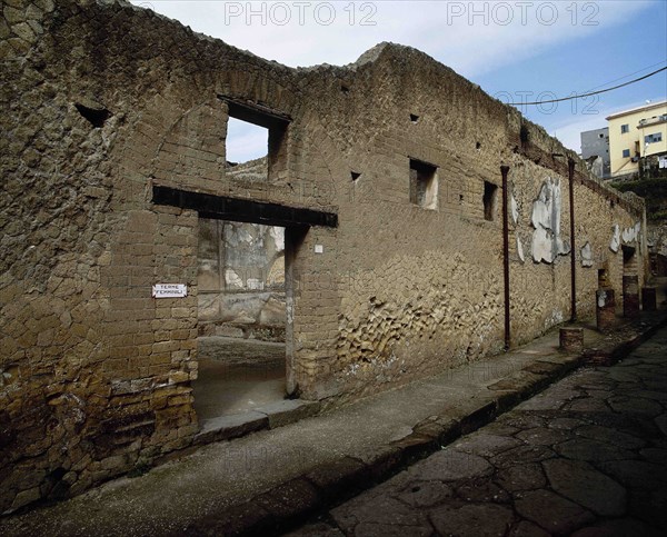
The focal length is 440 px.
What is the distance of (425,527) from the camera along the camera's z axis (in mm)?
2416

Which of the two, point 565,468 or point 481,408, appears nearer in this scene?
point 565,468

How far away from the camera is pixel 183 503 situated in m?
2.56

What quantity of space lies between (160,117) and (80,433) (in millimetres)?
2249

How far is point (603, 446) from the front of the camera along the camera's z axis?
11.2 feet

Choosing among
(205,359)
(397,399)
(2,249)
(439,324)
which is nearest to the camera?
(2,249)

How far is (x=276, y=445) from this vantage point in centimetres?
341

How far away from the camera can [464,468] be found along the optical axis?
3.15 metres

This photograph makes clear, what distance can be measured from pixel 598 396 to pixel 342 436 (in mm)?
3103

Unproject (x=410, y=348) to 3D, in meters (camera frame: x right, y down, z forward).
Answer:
(0.92, 0.96, 5.25)

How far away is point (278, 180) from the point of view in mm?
4199

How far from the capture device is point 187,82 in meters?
3.41

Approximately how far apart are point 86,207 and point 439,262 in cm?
418

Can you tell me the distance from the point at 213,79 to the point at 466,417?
361 centimetres

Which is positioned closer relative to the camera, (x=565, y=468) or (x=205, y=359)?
(x=565, y=468)

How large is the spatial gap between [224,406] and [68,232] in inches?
84.8

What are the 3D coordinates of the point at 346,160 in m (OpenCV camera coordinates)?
(0.13, -1.14, 4.62)

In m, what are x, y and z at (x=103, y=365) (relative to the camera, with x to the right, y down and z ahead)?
(-1.54, 0.65, 2.94)

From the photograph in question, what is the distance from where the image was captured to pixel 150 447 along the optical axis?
3109 mm

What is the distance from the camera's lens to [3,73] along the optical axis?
8.50 ft

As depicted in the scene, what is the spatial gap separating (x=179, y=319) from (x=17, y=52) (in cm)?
197

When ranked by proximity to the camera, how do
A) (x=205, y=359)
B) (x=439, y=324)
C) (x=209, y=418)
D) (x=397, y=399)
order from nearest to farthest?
(x=209, y=418) → (x=397, y=399) → (x=439, y=324) → (x=205, y=359)

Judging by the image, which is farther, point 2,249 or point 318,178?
point 318,178
